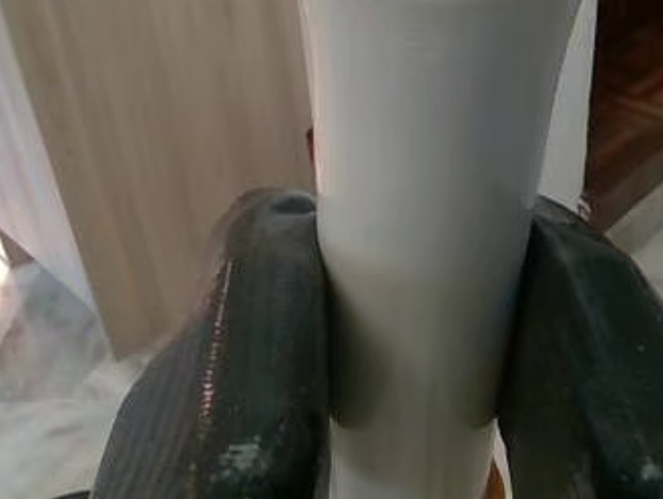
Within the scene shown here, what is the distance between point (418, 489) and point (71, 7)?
100.0 centimetres

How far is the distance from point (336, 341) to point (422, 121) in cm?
2.8

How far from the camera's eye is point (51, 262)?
1.280 metres

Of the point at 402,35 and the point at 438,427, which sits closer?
the point at 402,35

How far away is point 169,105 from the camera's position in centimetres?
114.1

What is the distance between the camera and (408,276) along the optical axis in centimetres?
7.5

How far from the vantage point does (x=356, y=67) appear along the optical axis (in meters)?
0.065

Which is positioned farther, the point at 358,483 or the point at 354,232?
the point at 358,483

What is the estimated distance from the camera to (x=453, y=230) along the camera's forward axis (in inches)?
2.82

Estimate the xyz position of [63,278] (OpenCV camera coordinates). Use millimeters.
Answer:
(-409, 43, 1269)

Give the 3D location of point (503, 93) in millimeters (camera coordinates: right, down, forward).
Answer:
(14, -13, 66)

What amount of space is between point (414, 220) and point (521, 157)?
0.44 inches

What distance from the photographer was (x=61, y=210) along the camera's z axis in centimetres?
111.3

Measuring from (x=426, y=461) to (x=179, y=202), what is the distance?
45.53 inches

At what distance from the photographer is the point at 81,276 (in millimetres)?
1182

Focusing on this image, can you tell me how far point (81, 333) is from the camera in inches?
52.27

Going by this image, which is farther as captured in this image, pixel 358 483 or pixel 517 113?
pixel 358 483

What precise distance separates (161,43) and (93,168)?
191 millimetres

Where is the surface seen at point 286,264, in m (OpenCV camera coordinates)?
(-0.004, 0.001, 0.074)

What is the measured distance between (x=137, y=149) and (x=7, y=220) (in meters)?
0.372

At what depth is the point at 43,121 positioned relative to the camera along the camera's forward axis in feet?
3.355
